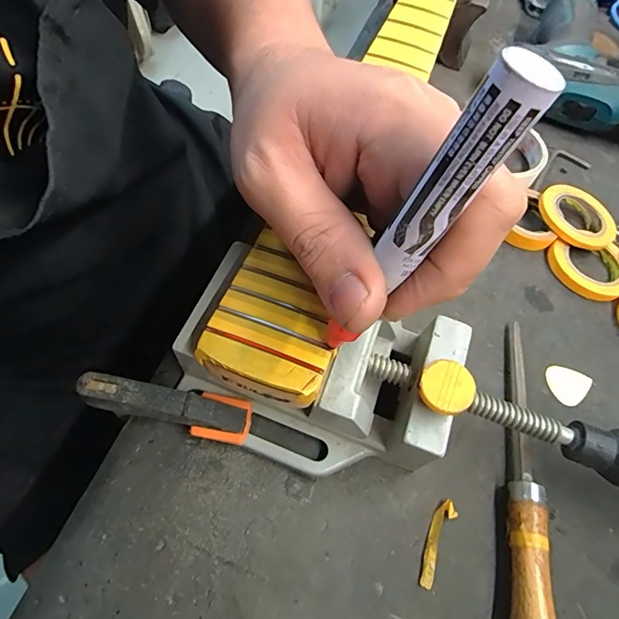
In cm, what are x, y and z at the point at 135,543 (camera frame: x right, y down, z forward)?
(-8.0, 10.7, 19.1)

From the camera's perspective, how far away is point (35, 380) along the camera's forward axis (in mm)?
378

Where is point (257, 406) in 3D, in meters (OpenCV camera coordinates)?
(-0.027, 0.051, 0.221)

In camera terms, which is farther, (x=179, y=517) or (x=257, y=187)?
(x=179, y=517)

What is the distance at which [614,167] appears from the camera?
0.376 meters

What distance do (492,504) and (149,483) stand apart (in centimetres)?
17.5

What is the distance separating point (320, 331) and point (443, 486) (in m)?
0.110

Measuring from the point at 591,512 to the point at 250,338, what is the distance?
203mm

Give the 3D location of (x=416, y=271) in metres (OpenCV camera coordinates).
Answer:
(0.033, -0.012, 0.130)

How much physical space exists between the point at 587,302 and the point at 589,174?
0.140m

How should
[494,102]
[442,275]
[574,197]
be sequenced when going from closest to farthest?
[494,102] → [442,275] → [574,197]

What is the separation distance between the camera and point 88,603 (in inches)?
7.04

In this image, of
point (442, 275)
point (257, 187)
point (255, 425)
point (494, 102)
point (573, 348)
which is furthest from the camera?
point (573, 348)

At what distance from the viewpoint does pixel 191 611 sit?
18.1 cm

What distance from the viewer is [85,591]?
0.181m

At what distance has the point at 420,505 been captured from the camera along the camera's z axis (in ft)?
0.699

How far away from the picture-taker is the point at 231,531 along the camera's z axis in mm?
198

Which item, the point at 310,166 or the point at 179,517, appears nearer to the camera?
the point at 310,166

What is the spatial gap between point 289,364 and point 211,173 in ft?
1.328

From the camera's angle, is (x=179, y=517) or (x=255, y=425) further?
(x=255, y=425)

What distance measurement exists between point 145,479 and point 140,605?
0.169 feet

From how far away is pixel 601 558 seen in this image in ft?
0.691

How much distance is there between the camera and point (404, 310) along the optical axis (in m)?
0.134
